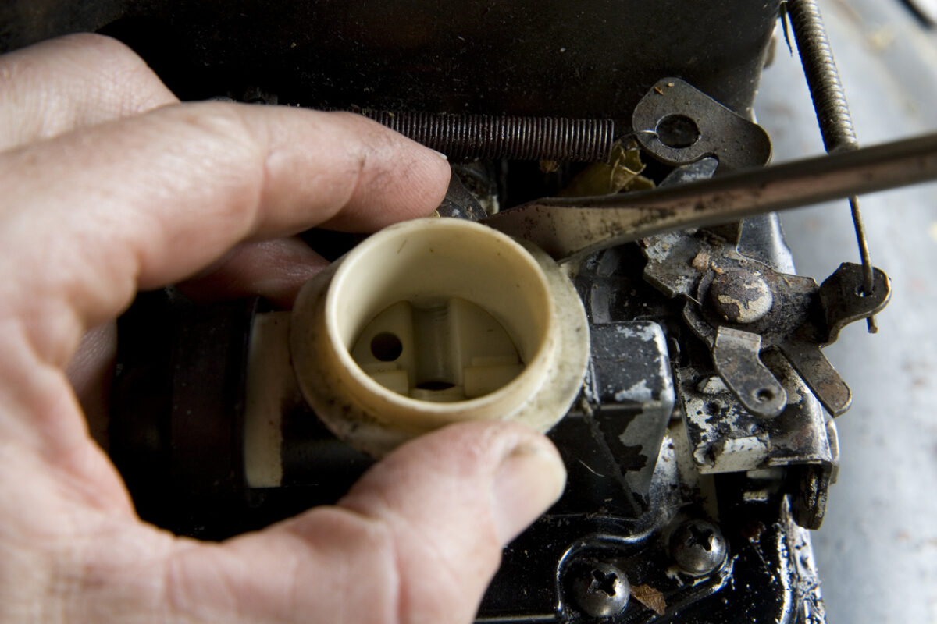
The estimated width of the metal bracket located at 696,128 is 13 millimeters.
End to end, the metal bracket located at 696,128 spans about 26 millimeters.
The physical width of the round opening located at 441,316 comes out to 36 millimeters.
